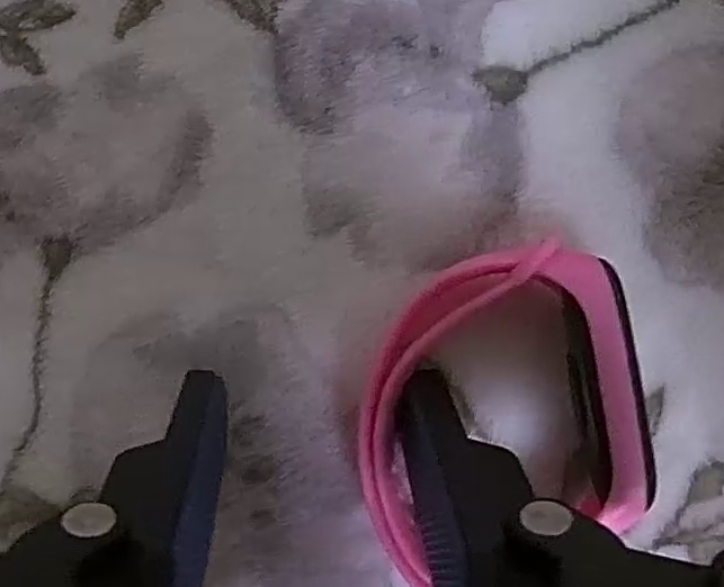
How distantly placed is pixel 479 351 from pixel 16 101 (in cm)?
12.0

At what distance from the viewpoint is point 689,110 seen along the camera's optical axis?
128 mm

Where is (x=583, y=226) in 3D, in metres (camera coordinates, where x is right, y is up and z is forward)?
(0.043, 0.012, 0.129)

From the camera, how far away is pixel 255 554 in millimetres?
129

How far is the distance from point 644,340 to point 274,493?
7.7 cm

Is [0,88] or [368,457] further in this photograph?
[0,88]

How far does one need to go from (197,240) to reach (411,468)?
0.063 m

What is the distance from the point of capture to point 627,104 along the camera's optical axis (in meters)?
0.130

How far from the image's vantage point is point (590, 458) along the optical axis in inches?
4.44

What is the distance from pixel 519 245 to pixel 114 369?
0.279 ft

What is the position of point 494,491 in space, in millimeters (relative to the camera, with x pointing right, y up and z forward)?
(19, -28, 93)

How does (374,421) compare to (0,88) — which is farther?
(0,88)

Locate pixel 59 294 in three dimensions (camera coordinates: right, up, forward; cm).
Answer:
(-6.5, -0.1, 14.0)

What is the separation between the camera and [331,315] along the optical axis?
0.133 m

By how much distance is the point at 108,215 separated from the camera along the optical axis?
0.461 feet

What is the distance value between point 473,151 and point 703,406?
6.8cm

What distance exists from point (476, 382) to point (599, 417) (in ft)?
0.089

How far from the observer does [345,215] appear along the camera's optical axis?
0.135 meters

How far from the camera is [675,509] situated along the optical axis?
12.1 cm

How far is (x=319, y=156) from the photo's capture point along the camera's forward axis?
136 millimetres
